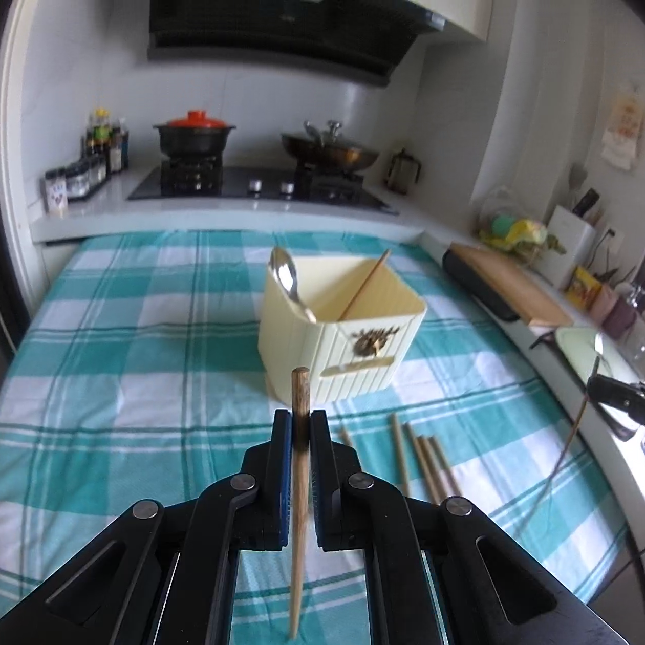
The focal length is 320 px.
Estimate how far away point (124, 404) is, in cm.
31.1
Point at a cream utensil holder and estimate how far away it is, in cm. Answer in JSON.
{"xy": [355, 357], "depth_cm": 32.4}
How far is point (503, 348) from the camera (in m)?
0.52
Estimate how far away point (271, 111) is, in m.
0.96
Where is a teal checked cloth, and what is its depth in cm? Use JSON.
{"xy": [136, 391], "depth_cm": 32.8}
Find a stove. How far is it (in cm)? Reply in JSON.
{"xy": [204, 176], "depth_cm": 79.1}
